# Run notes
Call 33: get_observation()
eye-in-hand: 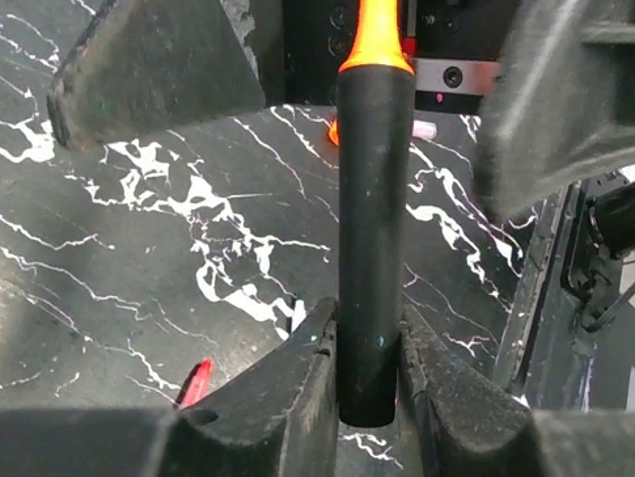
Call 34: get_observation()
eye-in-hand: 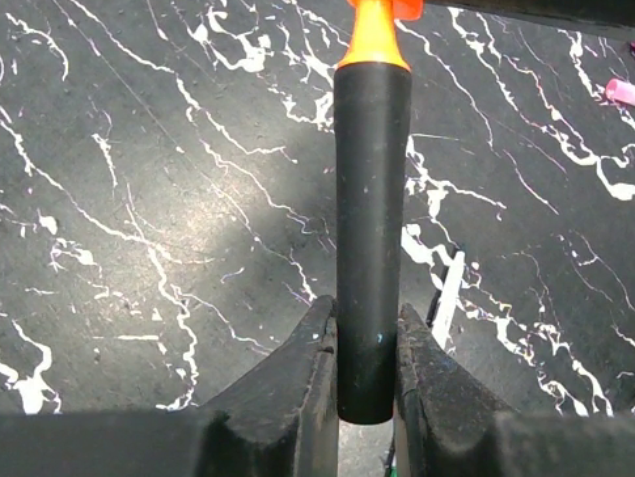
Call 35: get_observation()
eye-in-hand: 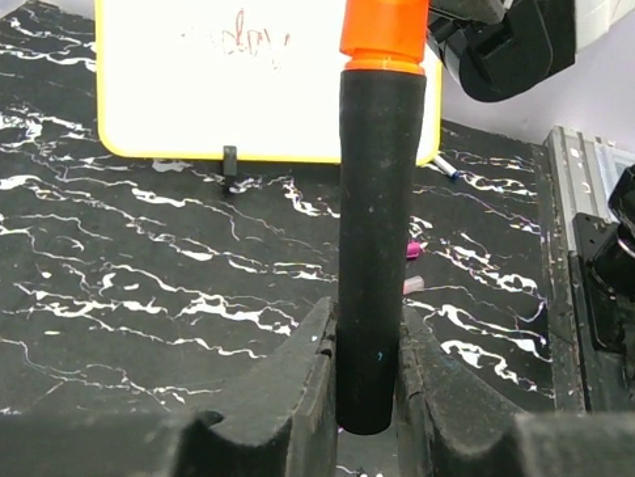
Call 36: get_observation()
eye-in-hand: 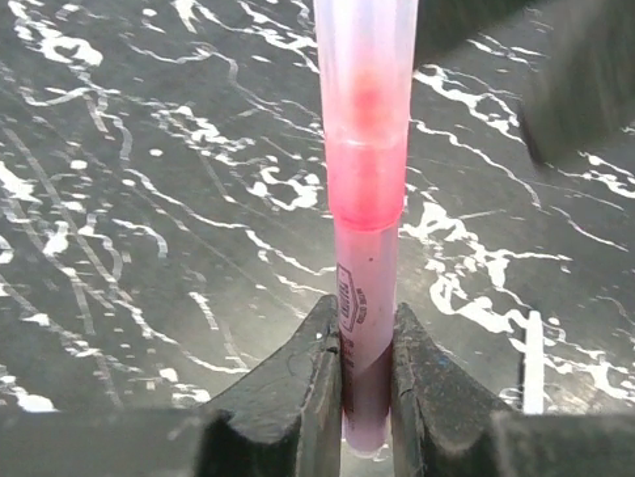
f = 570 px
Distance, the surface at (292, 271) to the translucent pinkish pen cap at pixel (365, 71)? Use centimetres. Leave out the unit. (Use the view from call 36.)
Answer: 27
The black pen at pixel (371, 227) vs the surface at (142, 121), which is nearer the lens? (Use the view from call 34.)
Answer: black pen at pixel (371, 227)
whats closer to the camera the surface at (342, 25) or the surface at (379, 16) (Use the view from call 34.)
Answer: surface at (379, 16)
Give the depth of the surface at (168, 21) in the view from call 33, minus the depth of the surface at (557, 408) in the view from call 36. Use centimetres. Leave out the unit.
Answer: -17
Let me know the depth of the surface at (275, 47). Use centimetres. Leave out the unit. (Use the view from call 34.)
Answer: 32
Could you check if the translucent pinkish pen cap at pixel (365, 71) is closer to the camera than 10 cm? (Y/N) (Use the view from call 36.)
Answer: Y.
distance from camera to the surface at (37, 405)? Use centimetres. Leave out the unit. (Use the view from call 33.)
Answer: 26
